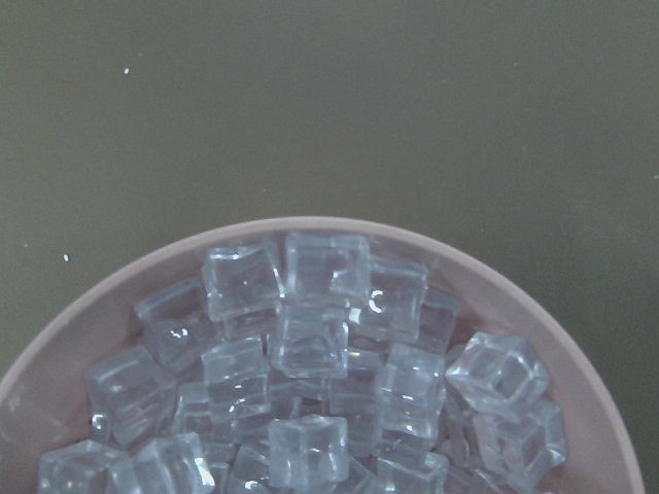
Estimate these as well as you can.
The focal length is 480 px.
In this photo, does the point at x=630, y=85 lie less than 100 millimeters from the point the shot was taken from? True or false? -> False
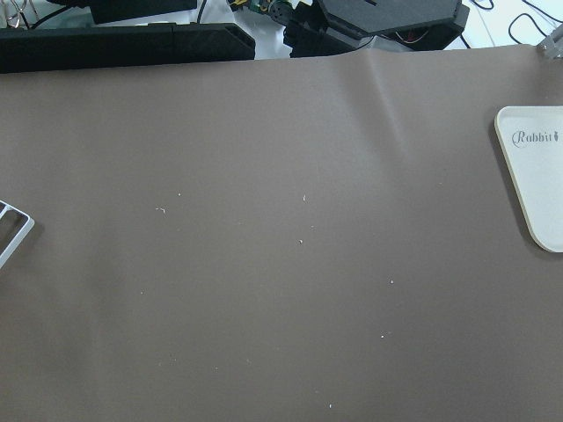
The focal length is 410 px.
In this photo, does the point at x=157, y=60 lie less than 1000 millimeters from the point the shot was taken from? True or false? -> True
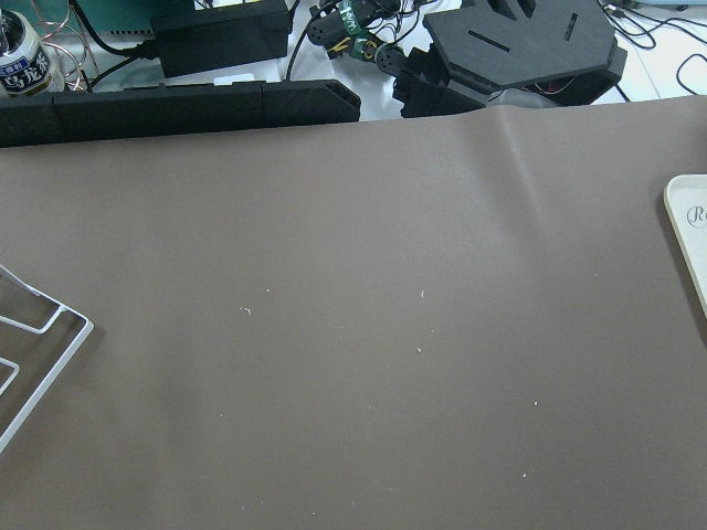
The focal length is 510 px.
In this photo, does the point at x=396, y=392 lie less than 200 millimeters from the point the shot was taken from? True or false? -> False
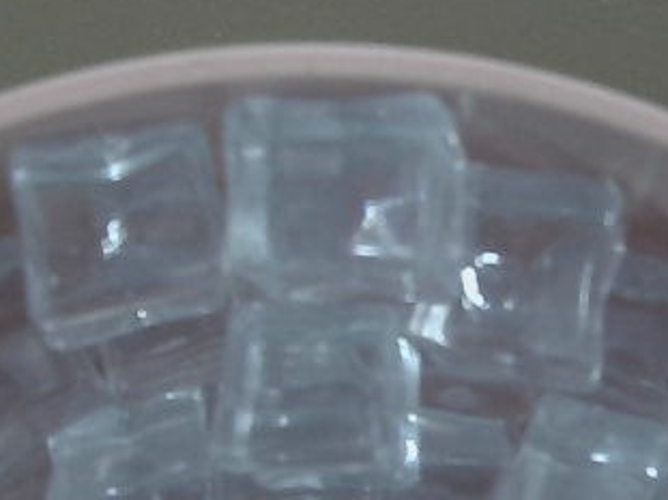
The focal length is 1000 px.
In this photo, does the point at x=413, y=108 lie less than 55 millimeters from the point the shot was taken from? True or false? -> False
